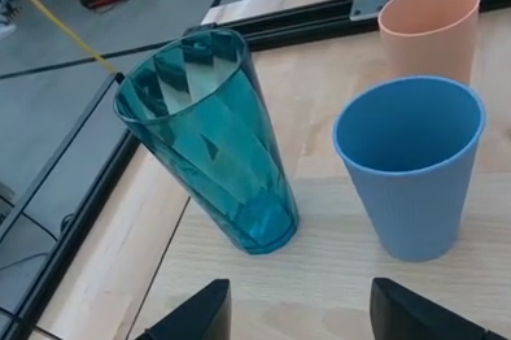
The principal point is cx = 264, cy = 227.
> Using the camera's axis convention (x right, y down, z forward), give the vector in centimetres that goes from the gripper's fingertips to the teal tumbler.
[-4.3, -7.3, 13.4]
> Taking the camera as the origin, where is the orange cup? Express it as x, y, z in centimetres along x right, y down, z forward.
[14.5, -18.5, 36.4]
